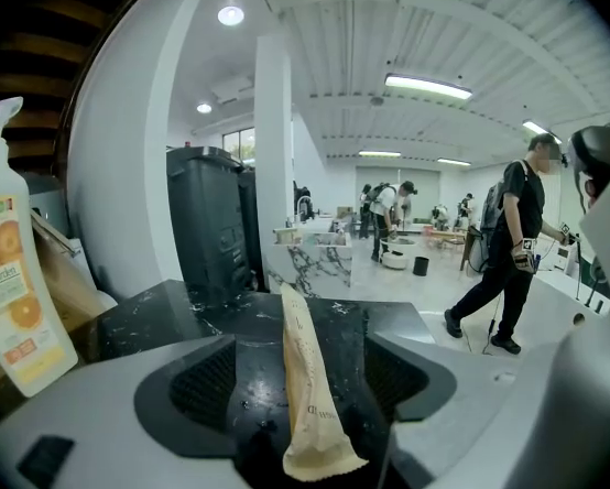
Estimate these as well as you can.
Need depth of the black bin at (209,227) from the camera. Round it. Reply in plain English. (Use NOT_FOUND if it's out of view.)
The black bin at (209,227) sits about 0.8 m away.
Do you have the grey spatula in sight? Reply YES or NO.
NO
